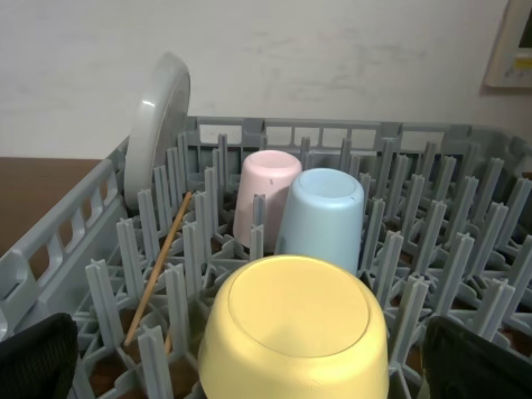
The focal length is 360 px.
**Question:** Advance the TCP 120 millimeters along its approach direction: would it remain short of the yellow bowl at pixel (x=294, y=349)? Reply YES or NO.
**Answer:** NO

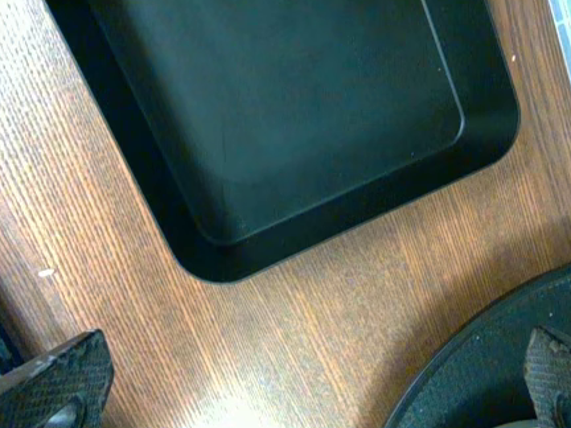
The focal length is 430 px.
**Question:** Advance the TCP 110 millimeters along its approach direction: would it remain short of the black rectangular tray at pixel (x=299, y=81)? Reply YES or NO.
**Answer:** YES

